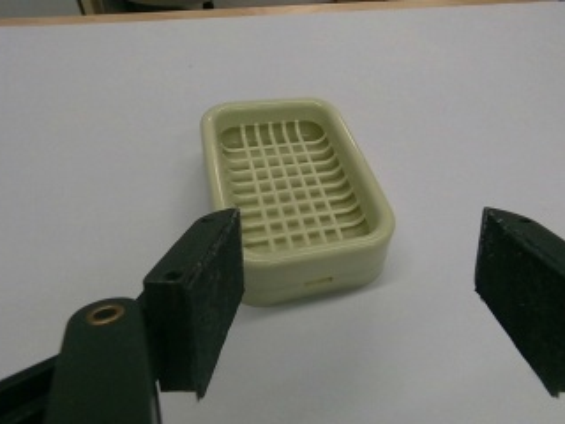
**Range to the dish near (297, 193), in centimetres? A rough figure will do. Digits only.**
21

**Please tell me the depth of the spot at (232, 145) as seen from the camera. Use centimetres. A rough figure will do. Digits only.**
24

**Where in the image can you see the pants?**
not in the image

